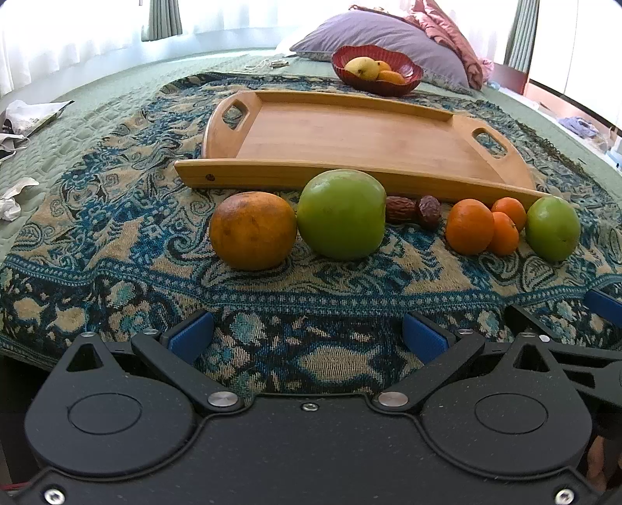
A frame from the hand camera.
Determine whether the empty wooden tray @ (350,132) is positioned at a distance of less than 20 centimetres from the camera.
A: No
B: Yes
A
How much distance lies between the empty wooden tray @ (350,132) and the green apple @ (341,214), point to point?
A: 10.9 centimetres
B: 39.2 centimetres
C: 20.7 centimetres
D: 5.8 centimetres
C
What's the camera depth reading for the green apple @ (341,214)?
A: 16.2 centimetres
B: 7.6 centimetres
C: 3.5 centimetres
A
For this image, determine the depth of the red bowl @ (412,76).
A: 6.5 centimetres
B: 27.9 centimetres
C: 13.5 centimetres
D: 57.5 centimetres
D
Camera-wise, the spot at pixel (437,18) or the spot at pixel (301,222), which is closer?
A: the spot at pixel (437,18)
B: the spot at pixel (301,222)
B
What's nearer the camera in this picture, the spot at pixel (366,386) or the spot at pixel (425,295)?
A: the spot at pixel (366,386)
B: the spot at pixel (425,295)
A
